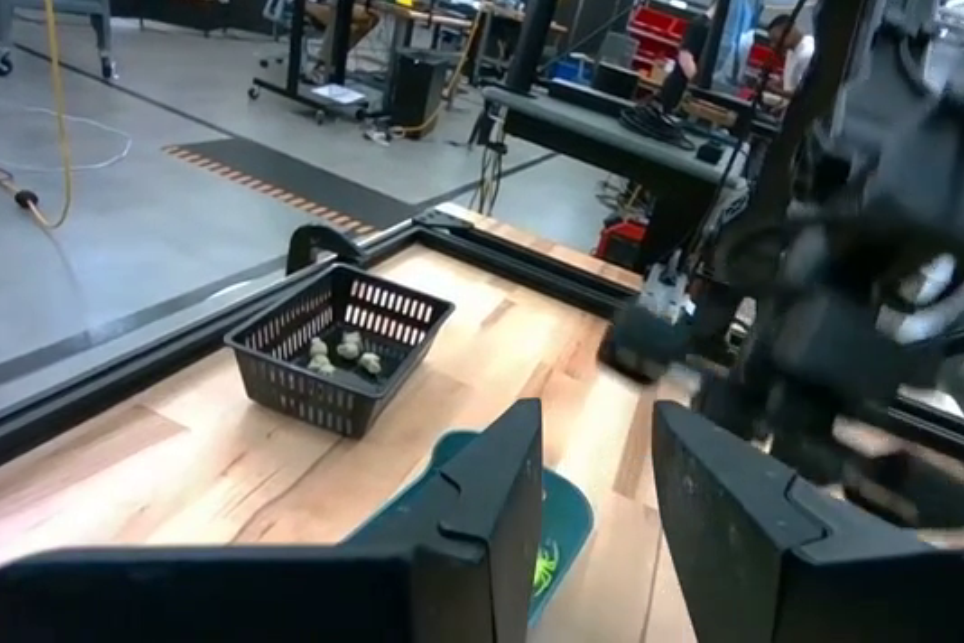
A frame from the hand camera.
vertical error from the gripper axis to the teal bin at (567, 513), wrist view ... 163 millimetres down
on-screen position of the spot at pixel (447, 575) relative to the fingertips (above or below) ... below
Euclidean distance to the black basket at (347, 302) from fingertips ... 443 millimetres
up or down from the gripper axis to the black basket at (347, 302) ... down
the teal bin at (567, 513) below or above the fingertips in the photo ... below
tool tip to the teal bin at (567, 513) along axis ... 183 millimetres
